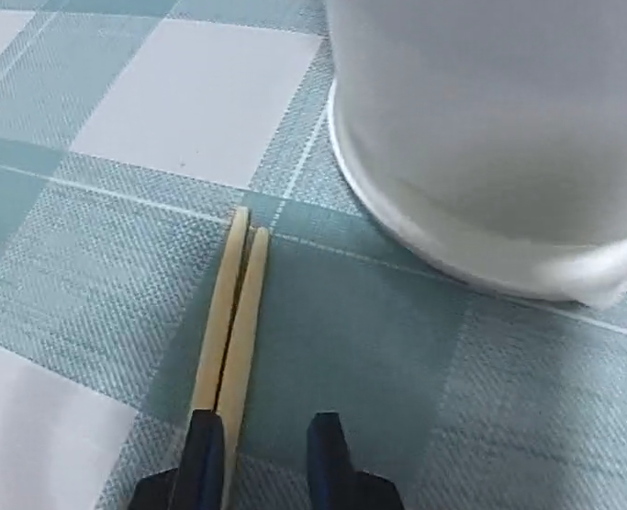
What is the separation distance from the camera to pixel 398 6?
0.082 meters

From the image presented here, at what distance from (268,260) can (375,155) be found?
0.142 feet

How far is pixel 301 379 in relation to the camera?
5.43 inches

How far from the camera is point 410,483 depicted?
122 millimetres

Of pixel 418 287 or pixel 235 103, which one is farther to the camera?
pixel 235 103

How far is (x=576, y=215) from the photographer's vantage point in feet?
0.345

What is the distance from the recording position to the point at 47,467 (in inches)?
5.15

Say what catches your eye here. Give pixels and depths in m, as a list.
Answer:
- holder (528, 58): 0.075 m

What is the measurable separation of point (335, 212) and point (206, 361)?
2.19 inches

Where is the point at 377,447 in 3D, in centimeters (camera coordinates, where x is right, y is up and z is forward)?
(1.6, -4.5, 12.8)

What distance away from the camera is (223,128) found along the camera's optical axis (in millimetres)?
182

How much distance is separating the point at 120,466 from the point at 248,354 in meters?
0.044

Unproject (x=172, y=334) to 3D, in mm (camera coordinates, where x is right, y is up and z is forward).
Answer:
(-38, -21, 147)

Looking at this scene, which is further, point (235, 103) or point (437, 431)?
point (235, 103)

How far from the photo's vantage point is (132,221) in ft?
0.547

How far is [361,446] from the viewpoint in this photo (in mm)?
128

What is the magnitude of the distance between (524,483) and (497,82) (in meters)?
0.090

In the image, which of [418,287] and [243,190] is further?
[243,190]
